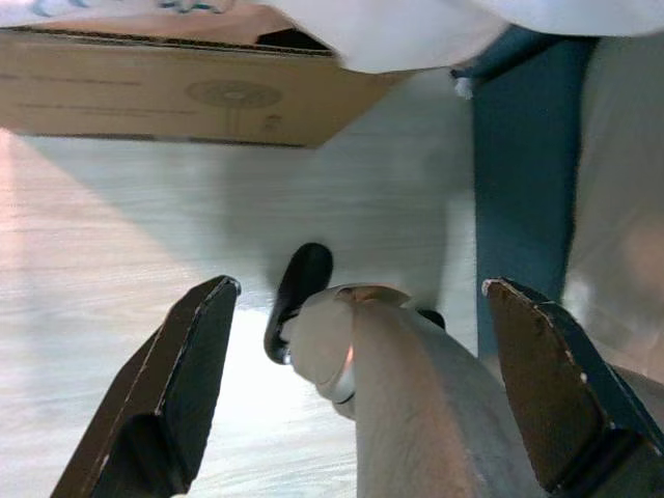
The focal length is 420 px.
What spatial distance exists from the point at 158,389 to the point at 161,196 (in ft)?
1.867

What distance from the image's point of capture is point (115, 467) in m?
0.063

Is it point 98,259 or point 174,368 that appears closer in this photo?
point 174,368

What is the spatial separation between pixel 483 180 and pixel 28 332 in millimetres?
714

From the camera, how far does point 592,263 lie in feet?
1.579

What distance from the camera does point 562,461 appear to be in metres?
0.077

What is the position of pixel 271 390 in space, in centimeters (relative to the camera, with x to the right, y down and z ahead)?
(-9.3, 21.2, 62.5)

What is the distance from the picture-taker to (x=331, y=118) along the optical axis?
17.71 inches

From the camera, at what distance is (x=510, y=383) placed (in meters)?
0.099

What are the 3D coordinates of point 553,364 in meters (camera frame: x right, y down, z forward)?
(0.043, 0.023, 0.081)

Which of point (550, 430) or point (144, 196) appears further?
point (144, 196)

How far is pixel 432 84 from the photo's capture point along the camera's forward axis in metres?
0.658

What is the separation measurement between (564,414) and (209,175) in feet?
1.913

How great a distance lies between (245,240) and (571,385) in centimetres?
56.9

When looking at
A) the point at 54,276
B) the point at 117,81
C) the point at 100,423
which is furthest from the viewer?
the point at 54,276

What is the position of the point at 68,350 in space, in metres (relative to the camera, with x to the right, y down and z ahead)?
(-0.359, 0.139, 0.567)

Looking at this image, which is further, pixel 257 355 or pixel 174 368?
pixel 257 355

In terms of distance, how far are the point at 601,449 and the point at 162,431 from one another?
0.239 ft

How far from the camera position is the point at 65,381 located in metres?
0.567

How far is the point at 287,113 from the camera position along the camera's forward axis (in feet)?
1.408

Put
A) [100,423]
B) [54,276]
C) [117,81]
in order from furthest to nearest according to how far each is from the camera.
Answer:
[54,276], [117,81], [100,423]

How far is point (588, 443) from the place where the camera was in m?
0.070

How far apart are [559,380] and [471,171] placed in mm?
651
